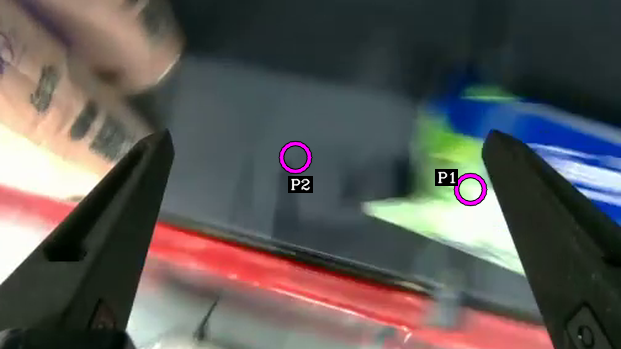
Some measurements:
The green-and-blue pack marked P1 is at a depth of 226 millimetres.
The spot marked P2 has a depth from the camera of 300 millimetres.
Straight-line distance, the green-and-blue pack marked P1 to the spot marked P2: 126 millimetres.
